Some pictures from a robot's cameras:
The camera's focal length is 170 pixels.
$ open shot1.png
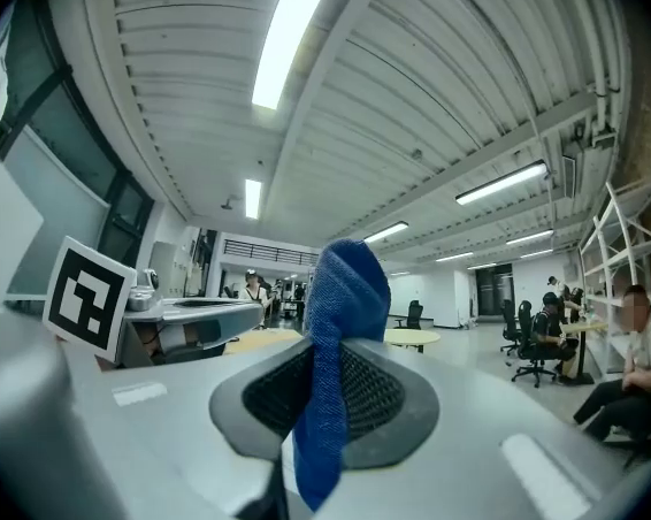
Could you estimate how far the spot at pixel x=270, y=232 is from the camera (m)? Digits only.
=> 4.14
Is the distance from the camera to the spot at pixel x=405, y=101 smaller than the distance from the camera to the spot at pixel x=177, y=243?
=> Yep.
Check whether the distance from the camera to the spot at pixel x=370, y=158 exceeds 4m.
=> Nope.
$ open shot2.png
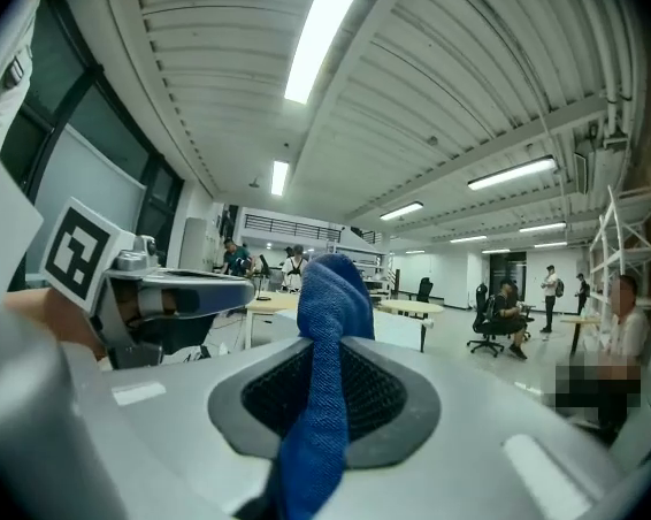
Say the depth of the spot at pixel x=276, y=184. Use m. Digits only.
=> 2.59
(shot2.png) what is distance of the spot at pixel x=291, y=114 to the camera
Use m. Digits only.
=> 1.53
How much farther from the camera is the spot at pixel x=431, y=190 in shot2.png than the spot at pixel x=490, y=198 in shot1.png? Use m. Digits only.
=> 0.66
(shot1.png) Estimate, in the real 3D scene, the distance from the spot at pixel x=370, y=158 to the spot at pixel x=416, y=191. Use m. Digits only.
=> 0.92
